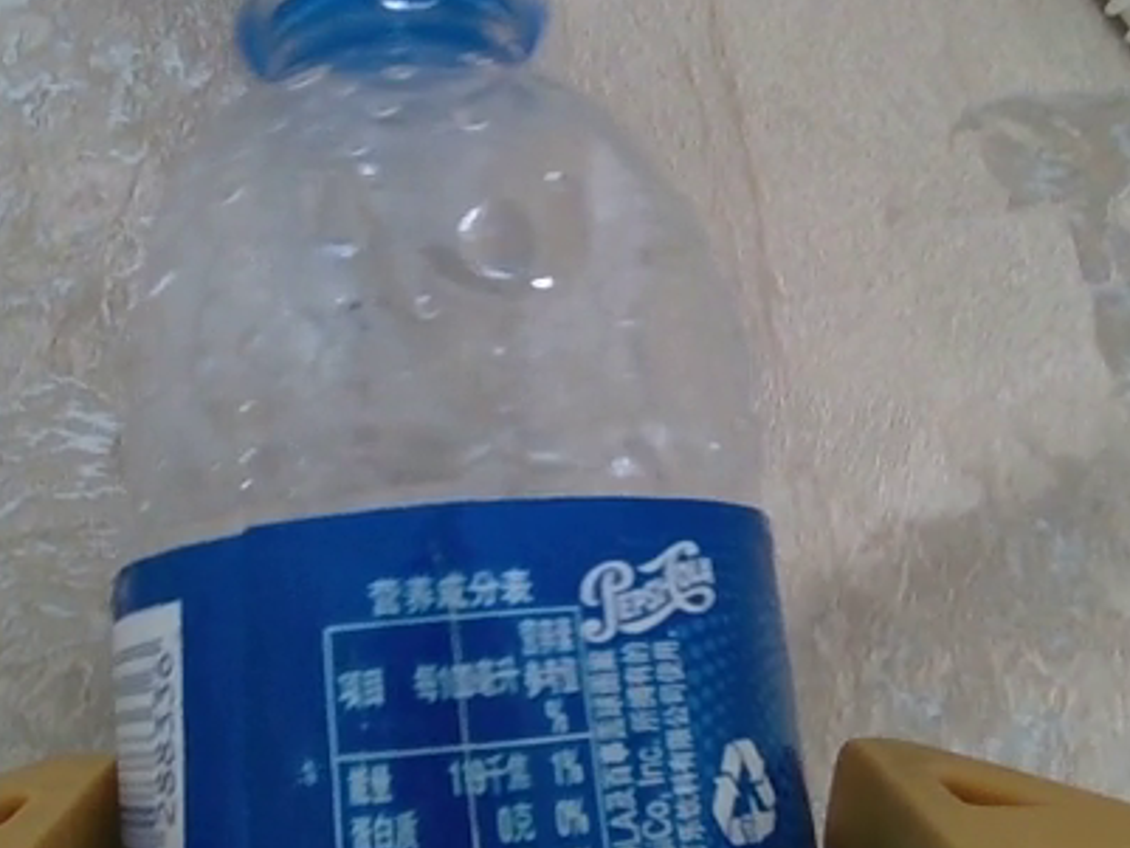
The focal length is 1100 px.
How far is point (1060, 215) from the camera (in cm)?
15.6
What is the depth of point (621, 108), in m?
0.145
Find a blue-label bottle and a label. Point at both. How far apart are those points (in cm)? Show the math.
Blue-label bottle: pixel (421, 429), depth ≈ 7.9 cm
Label: pixel (421, 711), depth ≈ 7.0 cm
Gap across the image ≈ 1.8 cm
Depth gap = 7.9 - 7.0 = 0.9 cm
Total distance = √(gap across the image² + depth gap²) = √(1.8² + 0.9²) = 2.0 cm
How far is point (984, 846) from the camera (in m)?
0.069
